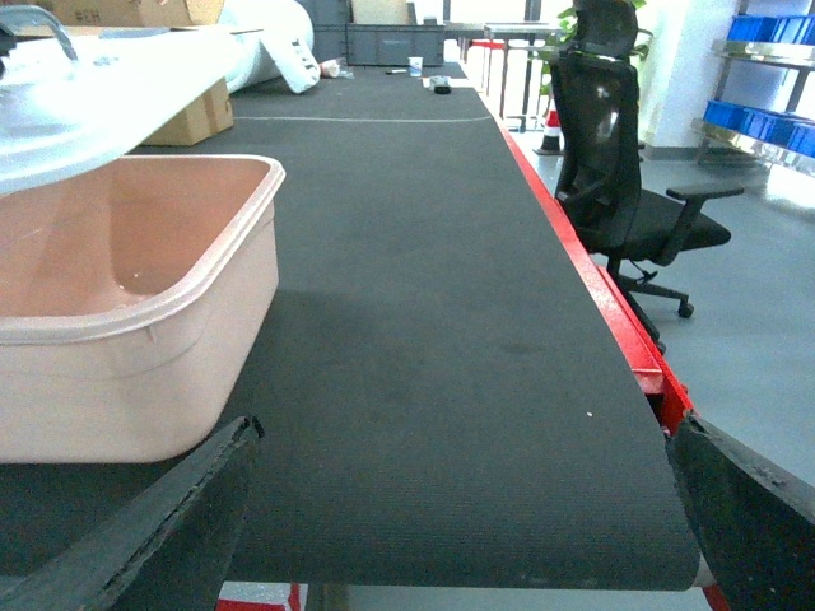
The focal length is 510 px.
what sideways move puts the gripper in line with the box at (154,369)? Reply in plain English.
The lateral offset of the box at (154,369) from the gripper fingertips is 169 millimeters left.

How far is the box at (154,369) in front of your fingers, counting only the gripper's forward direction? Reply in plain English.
Looking down the gripper's axis, the fingertips are behind the box at (154,369) by 170 millimeters.

